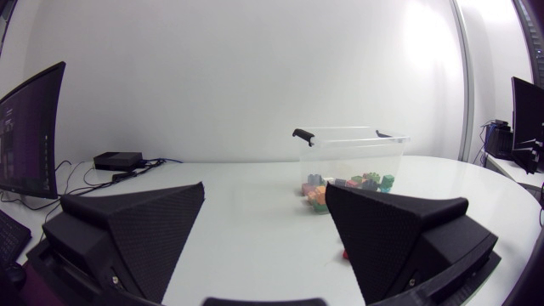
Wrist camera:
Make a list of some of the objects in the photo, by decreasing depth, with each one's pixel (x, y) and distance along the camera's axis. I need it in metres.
colorful toy block: [306, 188]; 0.481 m
colorful toy block: [388, 181]; 0.418 m
colorful toy block: [371, 184]; 0.408 m
clear plastic bin: [359, 157]; 0.378 m

